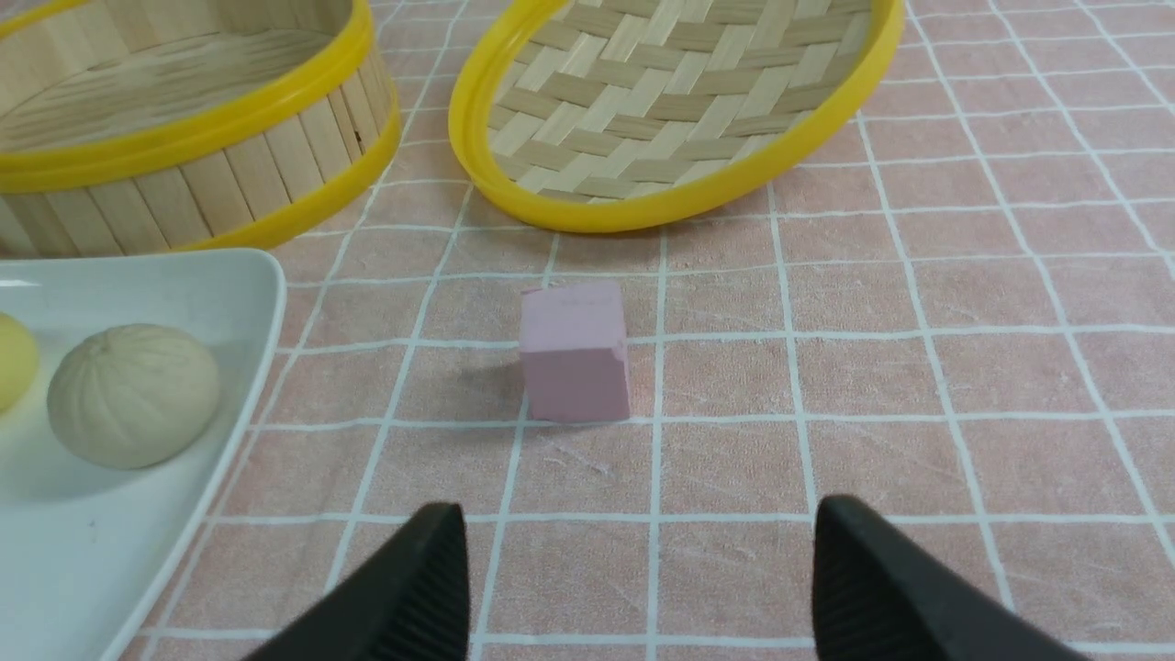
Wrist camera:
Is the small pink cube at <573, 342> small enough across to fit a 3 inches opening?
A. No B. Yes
B
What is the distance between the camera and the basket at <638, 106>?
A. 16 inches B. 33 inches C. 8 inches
A
